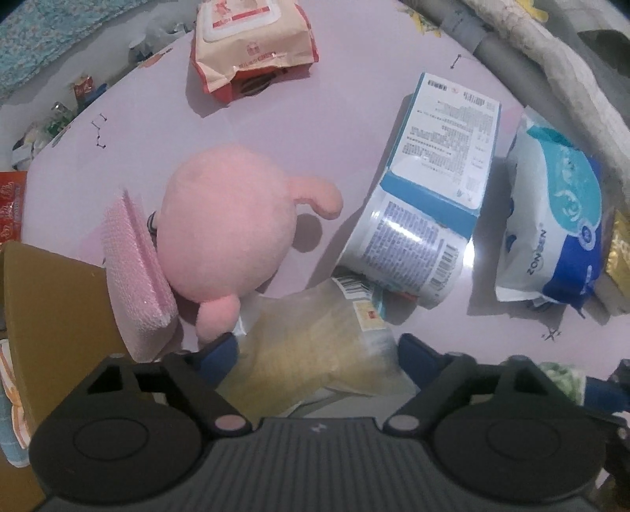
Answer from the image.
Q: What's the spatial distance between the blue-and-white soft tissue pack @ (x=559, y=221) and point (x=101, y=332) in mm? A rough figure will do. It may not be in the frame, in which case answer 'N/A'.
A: 294 mm.
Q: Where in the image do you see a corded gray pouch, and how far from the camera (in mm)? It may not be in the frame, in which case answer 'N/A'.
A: N/A
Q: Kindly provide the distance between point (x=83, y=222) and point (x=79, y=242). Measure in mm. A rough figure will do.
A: 22 mm.
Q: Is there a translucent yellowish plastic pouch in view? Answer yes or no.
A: Yes.
